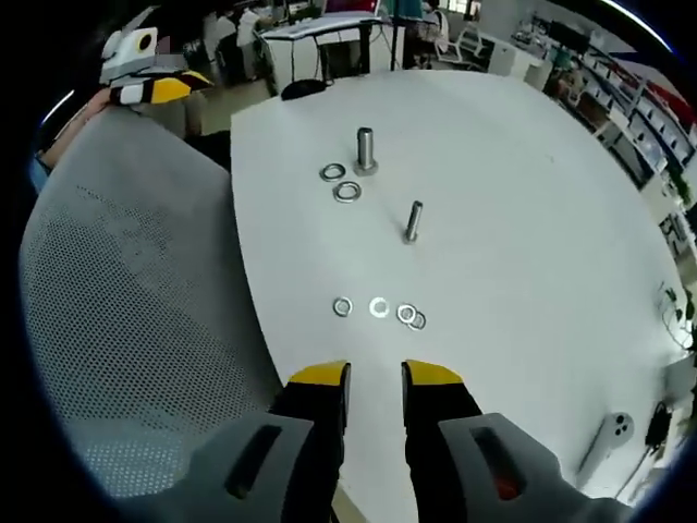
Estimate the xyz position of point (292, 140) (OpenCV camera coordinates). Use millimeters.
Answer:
(-129, -214, 350)

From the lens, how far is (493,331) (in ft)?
0.690

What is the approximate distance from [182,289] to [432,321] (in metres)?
0.264

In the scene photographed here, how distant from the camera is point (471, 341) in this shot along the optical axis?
0.681ft

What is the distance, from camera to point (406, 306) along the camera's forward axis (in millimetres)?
226

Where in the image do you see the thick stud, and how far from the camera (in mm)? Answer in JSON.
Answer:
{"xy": [366, 149], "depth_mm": 267}

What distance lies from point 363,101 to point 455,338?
1.559 ft

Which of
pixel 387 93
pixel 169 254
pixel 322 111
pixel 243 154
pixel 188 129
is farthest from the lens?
pixel 188 129

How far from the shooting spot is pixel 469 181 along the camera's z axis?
30.1 centimetres

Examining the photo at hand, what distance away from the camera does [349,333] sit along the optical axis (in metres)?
0.214

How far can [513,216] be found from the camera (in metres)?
0.275

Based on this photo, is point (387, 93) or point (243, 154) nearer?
point (243, 154)

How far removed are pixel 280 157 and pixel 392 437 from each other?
1.330ft

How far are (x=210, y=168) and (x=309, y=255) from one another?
24.2 cm

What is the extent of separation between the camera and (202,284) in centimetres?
21.3

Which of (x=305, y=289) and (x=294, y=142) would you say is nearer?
(x=305, y=289)

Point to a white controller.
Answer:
(612, 430)

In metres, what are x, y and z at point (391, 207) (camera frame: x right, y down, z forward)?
(0.032, -0.067, 0.278)

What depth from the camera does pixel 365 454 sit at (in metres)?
0.161
